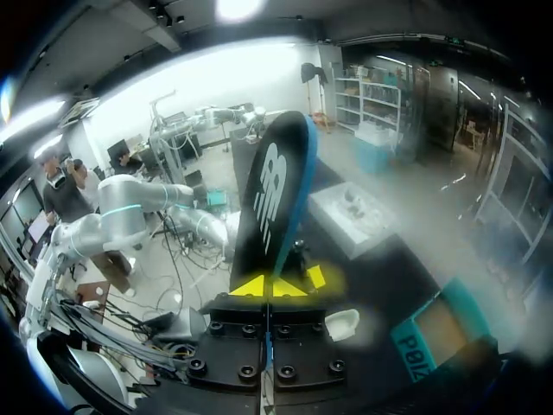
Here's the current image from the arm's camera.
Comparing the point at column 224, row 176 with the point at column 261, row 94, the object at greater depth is the point at column 261, row 94.
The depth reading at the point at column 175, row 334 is 2.8 feet.
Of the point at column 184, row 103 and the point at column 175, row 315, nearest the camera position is the point at column 175, row 315.
